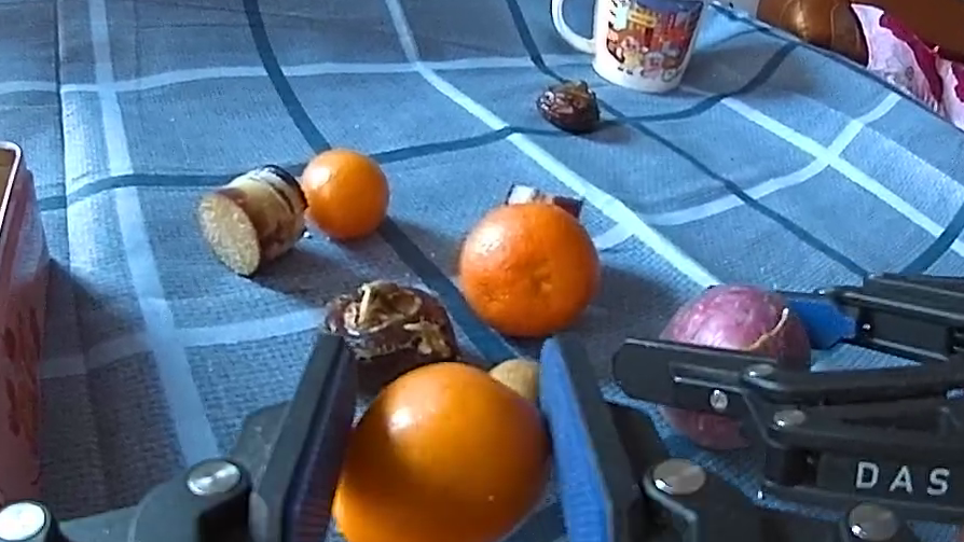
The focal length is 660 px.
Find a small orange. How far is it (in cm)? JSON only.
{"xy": [343, 180], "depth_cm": 25.8}
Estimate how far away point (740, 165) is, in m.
0.39
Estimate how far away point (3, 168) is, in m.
0.20
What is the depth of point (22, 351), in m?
0.16
